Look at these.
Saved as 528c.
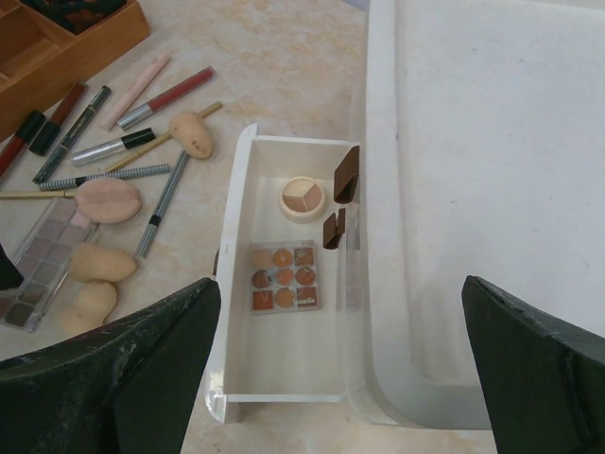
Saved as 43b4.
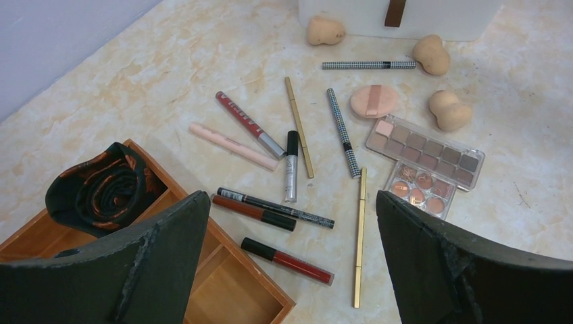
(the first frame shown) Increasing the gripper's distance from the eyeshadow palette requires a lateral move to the right.
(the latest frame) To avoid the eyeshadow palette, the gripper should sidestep left.
